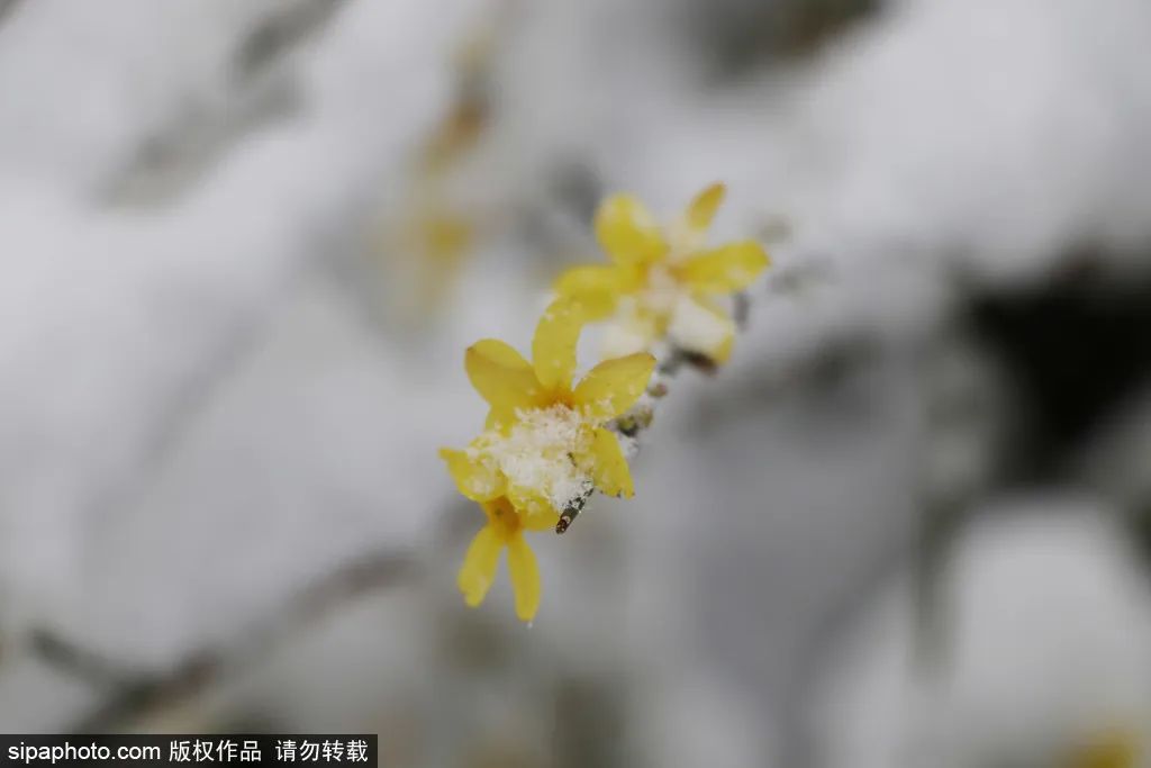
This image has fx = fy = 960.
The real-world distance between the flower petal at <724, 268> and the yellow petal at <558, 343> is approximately 2.8 cm.
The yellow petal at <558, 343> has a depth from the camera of 9.7 cm.
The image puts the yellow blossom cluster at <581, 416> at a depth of 9.8 cm.
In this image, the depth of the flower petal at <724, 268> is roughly 11.4 cm.
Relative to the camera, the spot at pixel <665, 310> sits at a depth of 11.8 cm.
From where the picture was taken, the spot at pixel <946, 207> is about 16.7 cm away.
